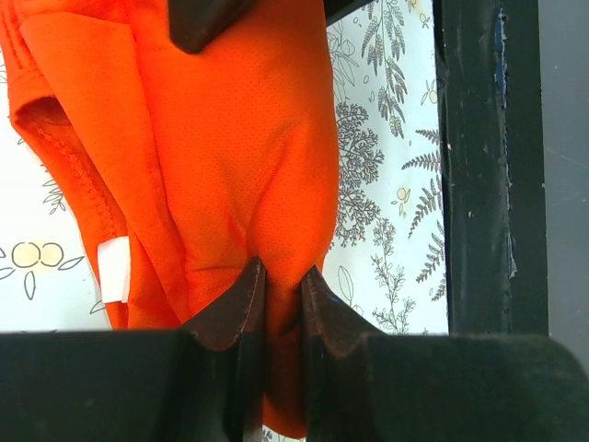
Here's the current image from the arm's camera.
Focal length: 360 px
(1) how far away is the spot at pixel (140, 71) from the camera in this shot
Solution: 5.0 inches
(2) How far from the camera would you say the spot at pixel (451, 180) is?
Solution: 9.9 inches
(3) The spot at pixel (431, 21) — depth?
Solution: 9.5 inches
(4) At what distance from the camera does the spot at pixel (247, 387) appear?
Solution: 2.7 inches
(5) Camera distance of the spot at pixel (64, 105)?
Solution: 4.9 inches
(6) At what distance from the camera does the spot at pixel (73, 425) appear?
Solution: 1.1 inches
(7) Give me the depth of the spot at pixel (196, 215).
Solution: 5.1 inches
